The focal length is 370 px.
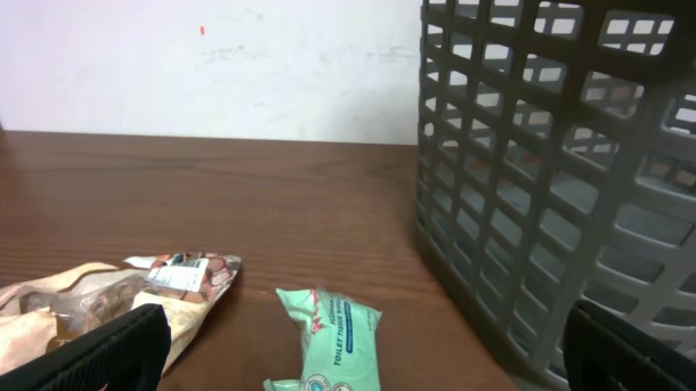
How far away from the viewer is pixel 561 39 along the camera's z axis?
0.503 ft

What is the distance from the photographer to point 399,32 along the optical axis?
0.54m

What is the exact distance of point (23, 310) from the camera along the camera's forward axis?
0.823ft

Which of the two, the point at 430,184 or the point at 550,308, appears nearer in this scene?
the point at 550,308

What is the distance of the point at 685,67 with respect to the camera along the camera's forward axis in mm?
117

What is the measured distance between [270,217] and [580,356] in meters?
0.37

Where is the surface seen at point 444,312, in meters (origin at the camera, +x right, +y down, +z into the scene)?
(0.082, 0.100, 0.316)

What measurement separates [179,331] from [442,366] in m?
0.19

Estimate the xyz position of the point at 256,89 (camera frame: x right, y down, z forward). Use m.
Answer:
(-0.143, -0.165, 0.574)

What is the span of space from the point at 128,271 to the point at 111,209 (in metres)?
0.15

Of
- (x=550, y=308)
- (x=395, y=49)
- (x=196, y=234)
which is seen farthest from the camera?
(x=395, y=49)

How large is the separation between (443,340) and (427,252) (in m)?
0.09

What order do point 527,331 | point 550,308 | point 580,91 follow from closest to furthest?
point 580,91
point 550,308
point 527,331

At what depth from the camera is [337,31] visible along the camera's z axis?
0.53 meters

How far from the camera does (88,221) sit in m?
0.40

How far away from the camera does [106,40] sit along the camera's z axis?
53.4cm

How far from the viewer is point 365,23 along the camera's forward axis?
528 millimetres

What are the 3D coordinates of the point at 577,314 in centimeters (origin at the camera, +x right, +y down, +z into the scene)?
(5.3, 2.7, 8.5)

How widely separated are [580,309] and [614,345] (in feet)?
0.04

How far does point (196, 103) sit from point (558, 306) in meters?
0.56

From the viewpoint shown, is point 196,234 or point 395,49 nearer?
point 196,234

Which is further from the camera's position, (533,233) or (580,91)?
(533,233)

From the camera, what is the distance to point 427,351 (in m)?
0.28
